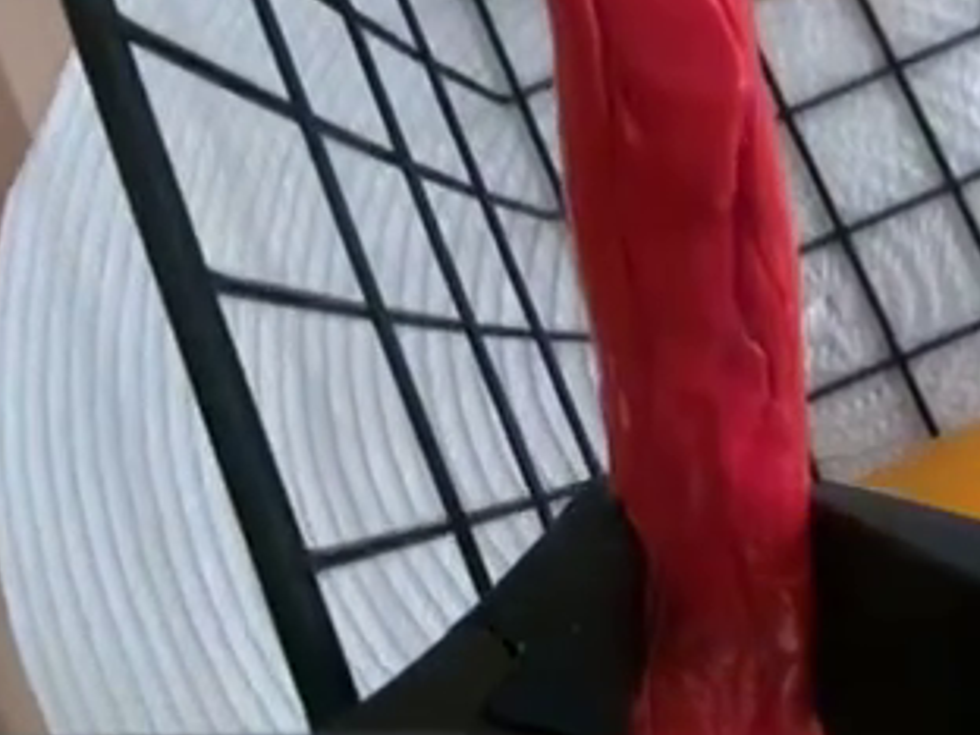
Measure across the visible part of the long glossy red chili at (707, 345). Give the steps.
Physical size ≈ 1.7 cm
Edges: (598, 356), (801, 337)
Apparent size = sqrt((801 - 598)^2 + (356 - 337)^2) = 204 px
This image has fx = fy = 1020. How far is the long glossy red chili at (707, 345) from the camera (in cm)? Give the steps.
Distance = focal length * physical size / apparent size = 1020 * 1.7 / 204 = 8.5 cm
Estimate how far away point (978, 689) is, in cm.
6.2
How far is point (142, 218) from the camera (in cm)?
9.6
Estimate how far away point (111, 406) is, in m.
0.221
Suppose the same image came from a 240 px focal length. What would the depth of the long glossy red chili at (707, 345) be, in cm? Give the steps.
Distance = focal length * physical size / apparent size = 240 * 1.7 / 204 = 2.0 cm
